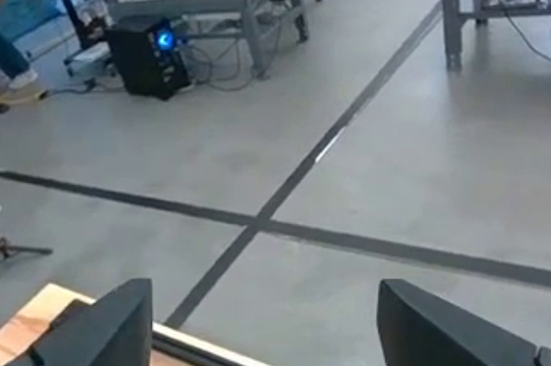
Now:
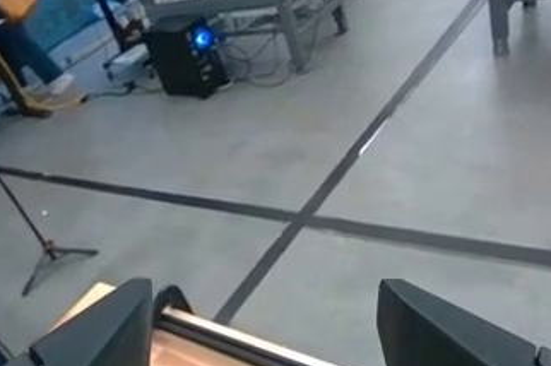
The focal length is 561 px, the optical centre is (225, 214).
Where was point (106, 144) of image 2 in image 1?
[65, 142]
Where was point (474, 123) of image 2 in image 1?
[426, 135]
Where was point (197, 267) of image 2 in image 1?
[153, 269]
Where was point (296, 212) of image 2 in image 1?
[253, 217]
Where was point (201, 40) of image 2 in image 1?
[163, 41]
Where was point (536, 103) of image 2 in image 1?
[484, 118]
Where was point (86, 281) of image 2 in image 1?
[39, 280]
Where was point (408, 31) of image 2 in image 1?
[366, 42]
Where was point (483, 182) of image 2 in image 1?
[432, 192]
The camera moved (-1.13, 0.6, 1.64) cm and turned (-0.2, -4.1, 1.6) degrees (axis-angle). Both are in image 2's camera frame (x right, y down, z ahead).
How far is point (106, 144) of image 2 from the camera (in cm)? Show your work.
In image 1: (65, 142)
Lens distortion: small
Corrected for the turn = (65, 142) rotated by (0.2, 4.1, -1.6) degrees = (106, 145)
Disparity in y = 145 − 144 = 1 px, too small to triangulate
Depth ≈ 387.4 cm
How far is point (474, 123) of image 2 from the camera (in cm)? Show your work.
In image 1: (426, 135)
Lens distortion: small
Corrected for the turn = (426, 135) rotated by (0.2, 4.1, -1.6) degrees = (470, 124)
Disparity in x = 470 − 474 = -4 px, too small to triangulate
Depth ≈ 257.7 cm
